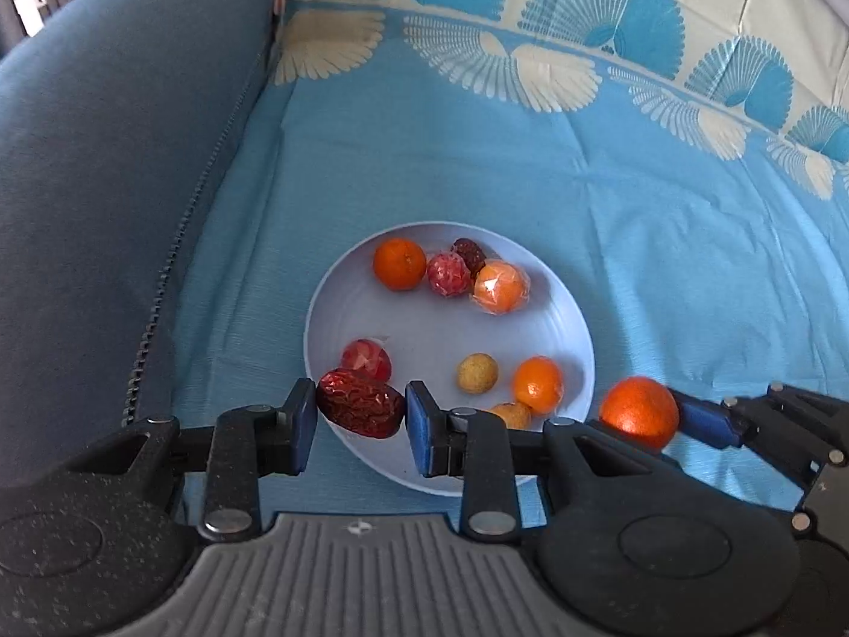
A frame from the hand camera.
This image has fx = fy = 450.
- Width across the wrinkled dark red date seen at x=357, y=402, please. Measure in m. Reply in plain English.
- The wrinkled dark red date seen at x=357, y=402 is roughly 0.018 m across.
